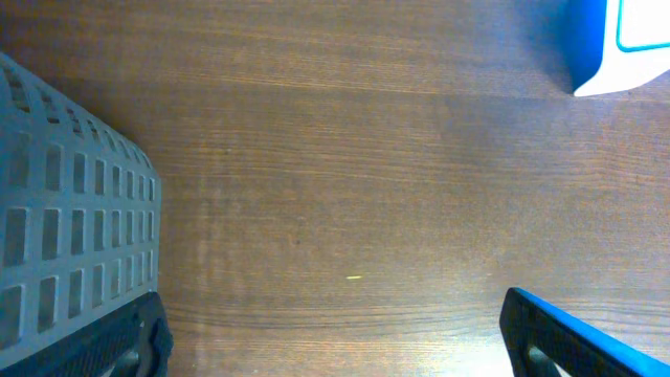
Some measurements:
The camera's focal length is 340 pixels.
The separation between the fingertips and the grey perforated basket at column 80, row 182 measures 19.0 cm.
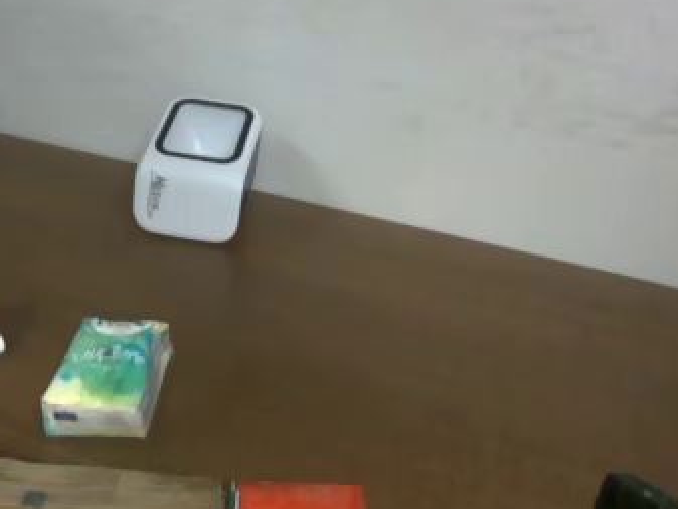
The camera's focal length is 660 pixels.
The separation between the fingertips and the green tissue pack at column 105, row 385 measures 25.4 cm.
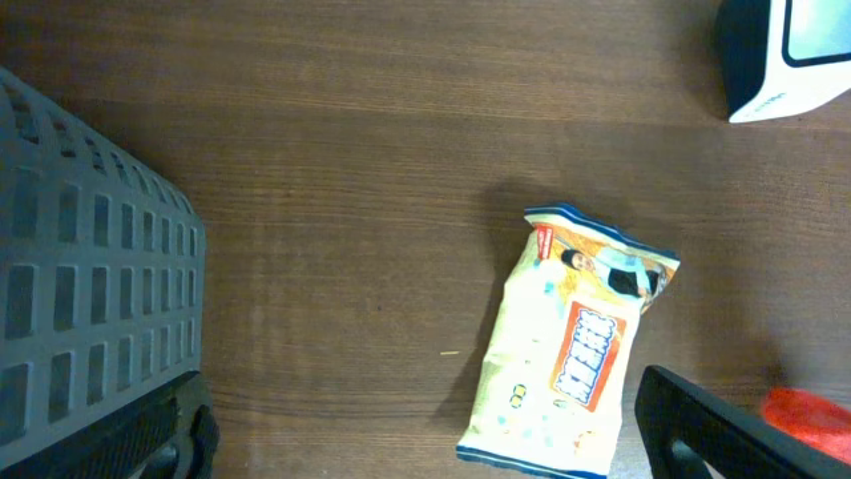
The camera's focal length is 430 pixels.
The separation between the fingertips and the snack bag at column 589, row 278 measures 27.5 cm.
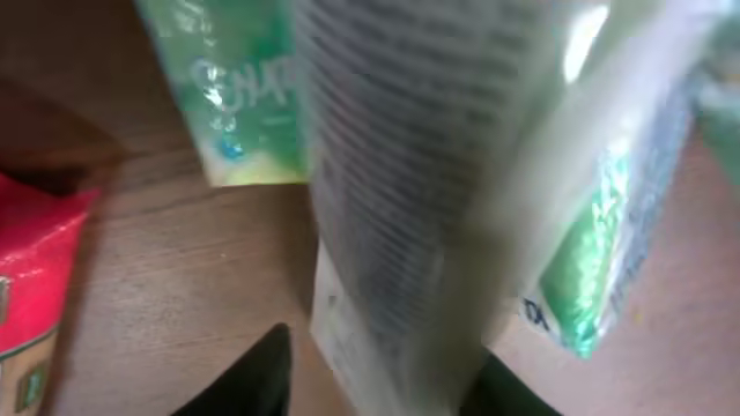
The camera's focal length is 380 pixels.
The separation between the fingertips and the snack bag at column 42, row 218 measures 11.3 cm.
